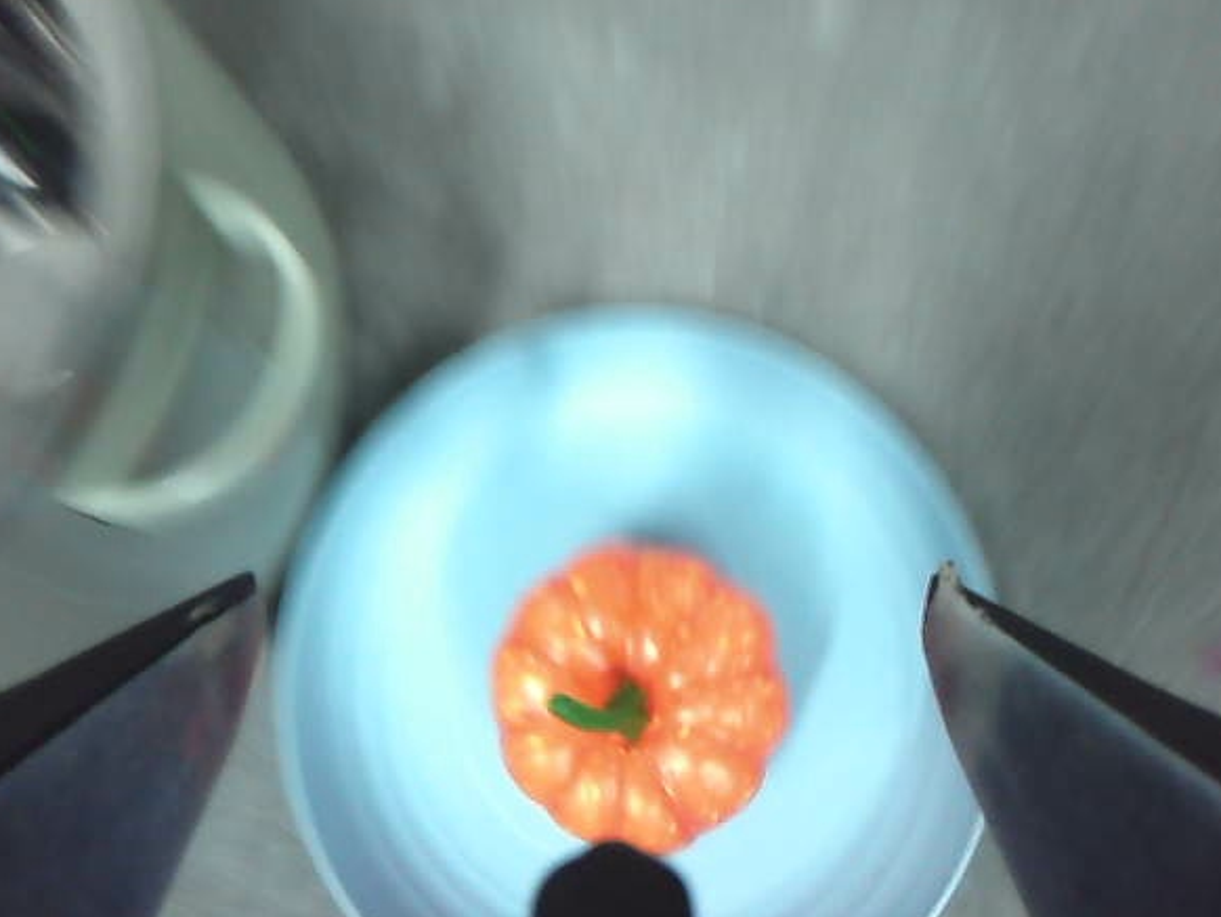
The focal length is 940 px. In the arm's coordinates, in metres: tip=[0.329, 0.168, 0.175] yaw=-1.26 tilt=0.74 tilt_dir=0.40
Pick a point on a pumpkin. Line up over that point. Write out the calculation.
Pumpkin: pixel (638, 695)
Spot straight below the gripper: (627, 677)
Error right in the picture: about 0.003 m
Error up in the picture: about -0.004 m
Picture right, in the arm's axes = (cos(yaw), sin(yaw)) = (cos(-1.26), sin(-1.26)) = (0.306, -0.952)
Picture up, in the arm's axes = (-sin(yaw), cos(yaw)) = (0.952, 0.306)
Move = error right * picture right + error up * picture up = 0.003 * (0.306, -0.952) + (-0.004) * (0.952, 0.306) = (-0.003, -0.004) m
Goal = tip + move = (0.329, 0.168) + (-0.003, -0.004) = (0.326, 0.164) m
Length of the move = sqrt((-0.003)^2 + (-0.004)^2) = 0.005 m
Lined up before moving (within 0.02 m)? 0.005 < 0.02, so yes
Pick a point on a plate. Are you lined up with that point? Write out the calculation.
Plate: pixel (582, 422)
Spot straight below the gripper: (627, 677)
Error right in the picture: about -0.016 m
Error up in the picture: about 0.086 m
Picture right, in the arm's axes = (cos(yaw), sin(yaw)) = (cos(-1.26), sin(-1.26)) = (0.306, -0.952)
Picture up, in the arm's axes = (-sin(yaw), cos(yaw)) = (0.952, 0.306)
Move = error right * picture right + error up * picture up = -0.016 * (0.306, -0.952) + 0.086 * (0.952, 0.306) = (0.077, 0.042) m
Goal = tip + move = (0.329, 0.168) + (0.077, 0.042) = (0.406, 0.210) m
Length of the move = sqrt(0.077^2 + 0.042^2) = 0.088 m
Lined up (within 0.02 m)? 0.088 >= 0.02, so no
